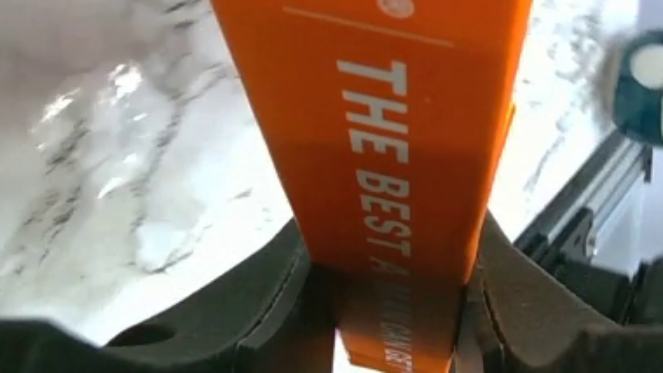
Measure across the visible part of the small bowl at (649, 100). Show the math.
Physical span ≈ 10.7 cm
Edge pixels: (642, 141), (661, 28)
Apparent span = √((661 - 642)² + (141 - 28)²) = 115 px
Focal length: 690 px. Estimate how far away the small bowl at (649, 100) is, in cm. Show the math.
Distance = focal length · physical span / apparent span = 690 · 10.7 / 115 = 64.2 cm
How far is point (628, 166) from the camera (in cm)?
77.6
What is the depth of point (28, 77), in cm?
19.0
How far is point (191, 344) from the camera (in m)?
0.068
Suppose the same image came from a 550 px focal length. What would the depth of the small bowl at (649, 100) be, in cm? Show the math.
Distance = focal length · physical span / apparent span = 550 · 10.7 / 115 = 51.2 cm
